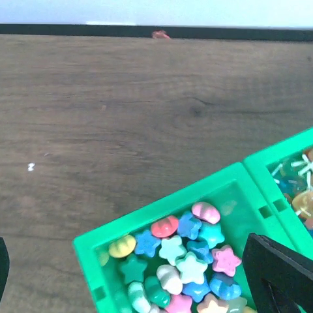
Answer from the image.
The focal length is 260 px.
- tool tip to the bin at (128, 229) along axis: 0.05 m
